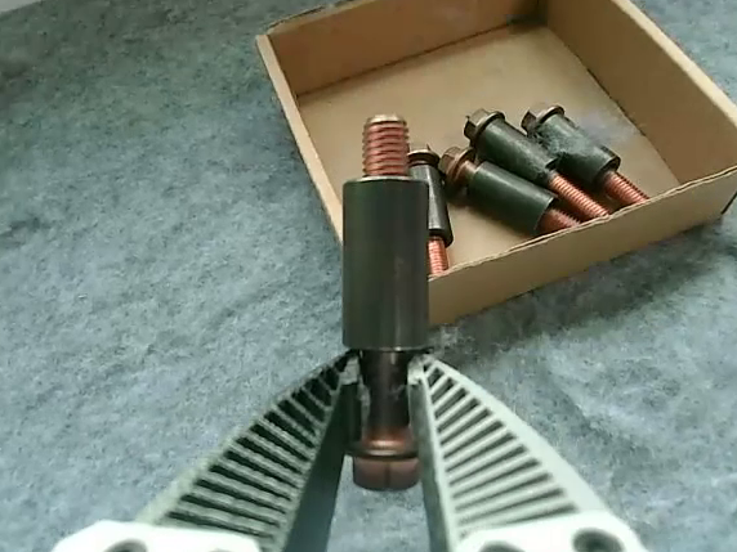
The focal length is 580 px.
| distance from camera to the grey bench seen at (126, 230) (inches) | 11.0 |
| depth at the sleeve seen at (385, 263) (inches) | 4.8 |
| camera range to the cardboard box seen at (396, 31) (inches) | 12.1 |
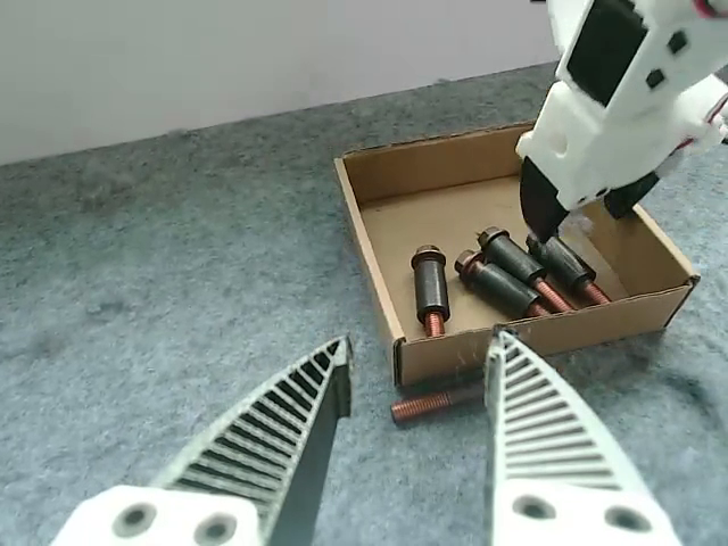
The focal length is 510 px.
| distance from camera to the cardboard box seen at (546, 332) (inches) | 9.8 |
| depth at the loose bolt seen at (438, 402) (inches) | 9.7 |
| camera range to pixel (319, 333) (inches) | 11.2 |
